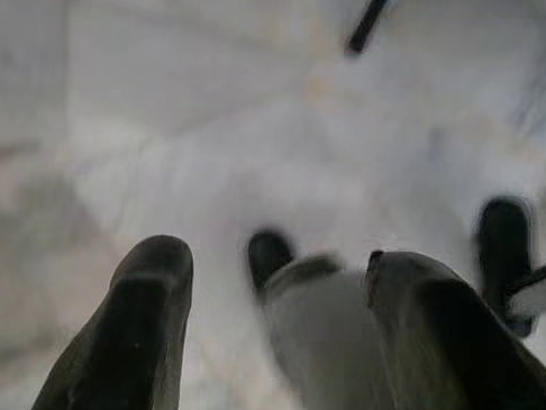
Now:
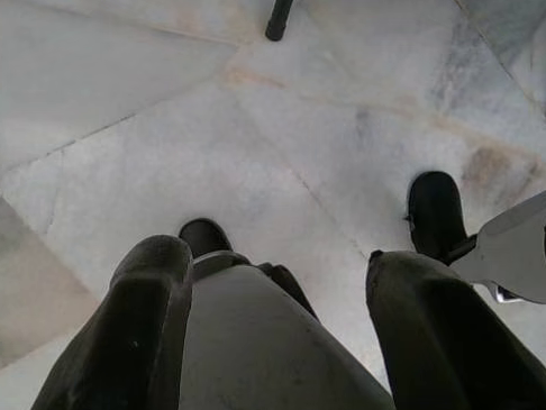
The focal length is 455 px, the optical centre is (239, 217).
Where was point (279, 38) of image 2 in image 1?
[359, 53]
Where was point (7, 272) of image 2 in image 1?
[76, 266]
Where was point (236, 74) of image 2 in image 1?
[314, 86]
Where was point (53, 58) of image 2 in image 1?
[135, 62]
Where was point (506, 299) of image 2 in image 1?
out of view
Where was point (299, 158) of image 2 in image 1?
[370, 174]
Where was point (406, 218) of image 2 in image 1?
[475, 241]
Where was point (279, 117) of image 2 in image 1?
[353, 131]
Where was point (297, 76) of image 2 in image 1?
[374, 92]
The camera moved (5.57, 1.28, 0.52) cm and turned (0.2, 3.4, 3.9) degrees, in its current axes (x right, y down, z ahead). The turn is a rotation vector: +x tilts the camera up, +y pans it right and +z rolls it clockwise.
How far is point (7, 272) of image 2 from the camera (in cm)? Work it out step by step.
In image 1: (76, 266)
Lens distortion: small
Corrected for the turn = (76, 266) rotated by (-0.2, -3.4, -3.9) degrees = (49, 281)
Shift in x = 49 − 7 = 42 px
Pixels from centre = 49 − 239 = -190 px
Depth = (focal length × move right − pixels from centre × move ahead) / shift = (455 × 5.57 − (-190) × 0.52) / 42 = (2534.35 − (-98.8)) / 42 = 2633.15 / 42 = 62.7 cm
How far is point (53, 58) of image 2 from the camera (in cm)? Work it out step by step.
In image 1: (135, 62)
Lens distortion: small
Corrected for the turn = (135, 62) rotated by (-0.2, -3.4, -3.9) degrees = (96, 70)
Shift in x = 96 − 53 = 43 px
Pixels from centre = 96 − 239 = -143 px
Depth = (focal length × move right − pixels from centre × move ahead) / shift = (455 × 5.57 − (-143) × 0.52) / 43 = (2534.35 − (-74.36)) / 43 = 2608.71 / 43 = 60.7 cm
